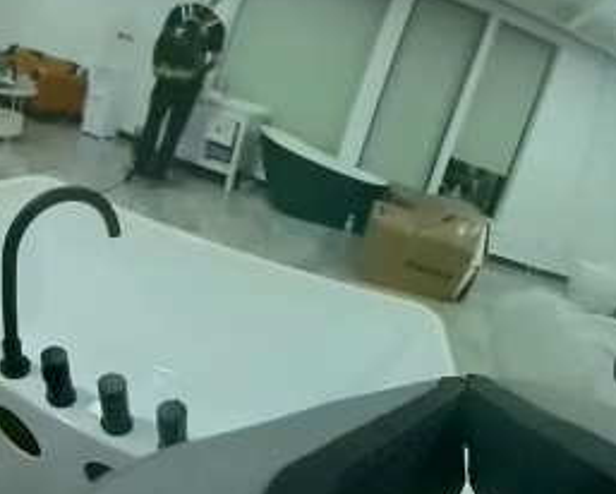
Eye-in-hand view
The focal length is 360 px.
Distance of point (415,269) from camera < 1 meter? (Y/N)
N
Point (250,89) is it farther from camera than point (564,169)? (Y/N)
Y
What's the depth to point (401,63)? Answer in a sentence.
The camera is 3.5 meters from point (401,63).
Work out how far point (293,3) is from the camera's viewpoint. Tell me briefly.
Somewhere near 3.6 meters.
For this image, is point (514,169) less than 1.4 meters away from the camera? (Y/N)
N
How far away from the viewer does point (154,125) sit? Tell me briefly.
3.2 meters, roughly.
How far do you reckon point (154,125) is from point (564,169)? Tell me briefly.
About 4.1 meters, straight-line.
Measure the straight-line distance from point (250,89) to point (415,269). Tell me briefly.
Straight line: 2.8 meters.
